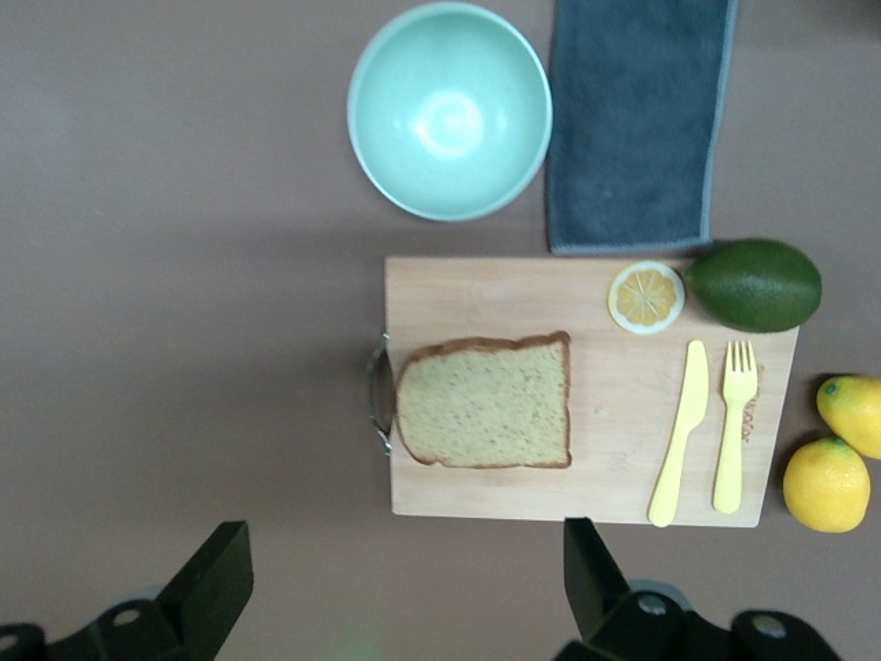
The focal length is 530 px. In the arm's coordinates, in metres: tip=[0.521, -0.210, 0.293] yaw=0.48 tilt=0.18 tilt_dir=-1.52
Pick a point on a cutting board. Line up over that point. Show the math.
Cutting board: at (442, 299)
Going straight down, the gripper lands at: (452, 309)
Gap right in the picture ≈ -0.008 m
Gap up in the picture ≈ 0.009 m
Picture right, in the arm's axes = (cos(yaw), sin(yaw)) = (cos(0.48), sin(0.48)) = (0.887, 0.462)
Picture up, in the arm's axes = (-sin(yaw), cos(yaw)) = (-0.462, 0.887)
Move = gap right × picture right + gap up × picture up = -0.008 × (0.887, 0.462) + 0.009 × (-0.462, 0.887) = (-0.011, 0.004) m
Target = tip + move = (0.521, -0.210) + (-0.011, 0.004) = (0.510, -0.206) m
Length of the move = √((-0.011)² + 0.004²) = 0.012 m
Lined up before the move (within 0.02 m)? 0.012 < 0.02, so yes
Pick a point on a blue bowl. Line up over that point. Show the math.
Blue bowl: at (450, 117)
Going straight down, the gripper lands at: (452, 309)
Gap right in the picture ≈ 0.000 m
Gap up in the picture ≈ 0.145 m
Picture right, in the arm's axes = (cos(yaw), sin(yaw)) = (cos(0.48), sin(0.48)) = (0.887, 0.462)
Picture up, in the arm's axes = (-sin(yaw), cos(yaw)) = (-0.462, 0.887)
Move = gap right × picture right + gap up × picture up = 0.000 × (0.887, 0.462) + 0.145 × (-0.462, 0.887) = (-0.067, 0.129) m
Target = tip + move = (0.521, -0.210) + (-0.067, 0.129) = (0.454, -0.081) m
Length of the move = √((-0.067)² + 0.129²) = 0.145 m
Lined up before the move (within 0.02 m)? 0.145 ≥ 0.02, so no
